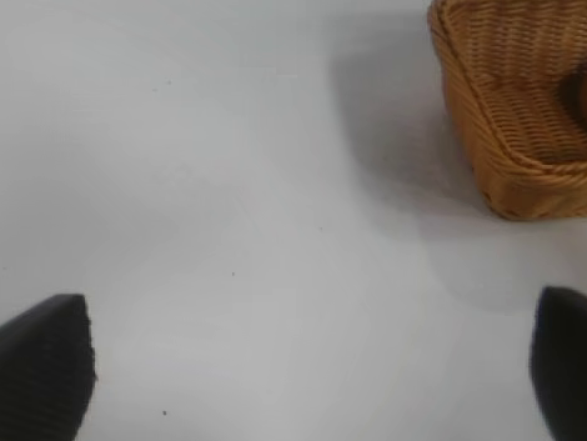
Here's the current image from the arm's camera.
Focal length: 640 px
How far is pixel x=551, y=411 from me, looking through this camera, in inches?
~4.6 in.
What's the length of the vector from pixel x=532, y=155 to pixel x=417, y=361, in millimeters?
~195 mm.
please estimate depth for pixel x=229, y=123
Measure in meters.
~0.504 m.
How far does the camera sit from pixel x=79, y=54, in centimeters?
~54.8 cm.
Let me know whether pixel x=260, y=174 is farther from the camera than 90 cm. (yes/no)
No.
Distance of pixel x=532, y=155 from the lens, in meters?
~0.480 m.
